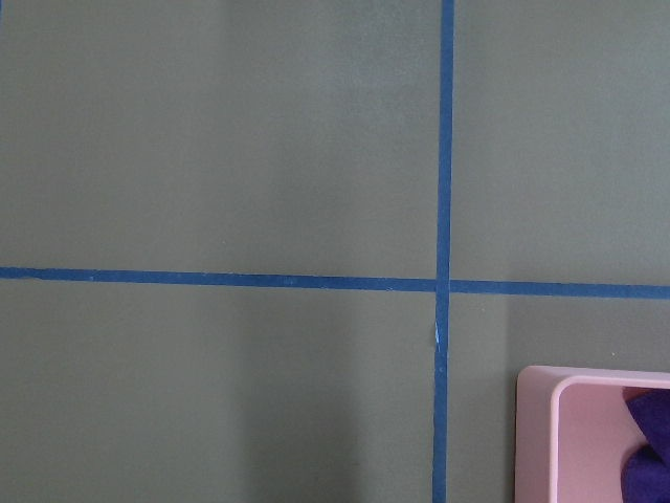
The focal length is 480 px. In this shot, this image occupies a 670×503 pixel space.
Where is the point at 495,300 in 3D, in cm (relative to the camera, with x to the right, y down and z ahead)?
(12.4, 3.9, 37.7)

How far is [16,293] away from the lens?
16.20 inches

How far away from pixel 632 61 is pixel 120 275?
44.9 centimetres

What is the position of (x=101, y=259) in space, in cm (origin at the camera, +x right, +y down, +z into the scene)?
(-19.8, 0.8, 40.8)

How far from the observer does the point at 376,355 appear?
1.252 ft

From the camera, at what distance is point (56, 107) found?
1.383ft

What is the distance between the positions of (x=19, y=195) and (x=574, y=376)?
1.474 feet

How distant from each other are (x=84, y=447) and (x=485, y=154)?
0.403 metres

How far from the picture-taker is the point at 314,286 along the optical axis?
39.0cm

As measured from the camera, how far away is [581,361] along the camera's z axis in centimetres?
36.8

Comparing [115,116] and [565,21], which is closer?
[565,21]

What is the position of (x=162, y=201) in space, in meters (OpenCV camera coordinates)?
(-0.146, -0.040, 0.407)

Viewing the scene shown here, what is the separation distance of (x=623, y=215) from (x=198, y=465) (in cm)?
38.7

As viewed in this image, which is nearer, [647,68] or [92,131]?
[647,68]

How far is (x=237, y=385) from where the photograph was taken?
38.9 centimetres

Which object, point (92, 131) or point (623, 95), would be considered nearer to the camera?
point (623, 95)

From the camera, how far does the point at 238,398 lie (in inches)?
15.29

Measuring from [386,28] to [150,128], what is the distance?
21.6cm

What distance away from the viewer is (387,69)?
1.307ft

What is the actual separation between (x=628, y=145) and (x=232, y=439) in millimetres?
388

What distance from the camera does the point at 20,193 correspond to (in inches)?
16.47
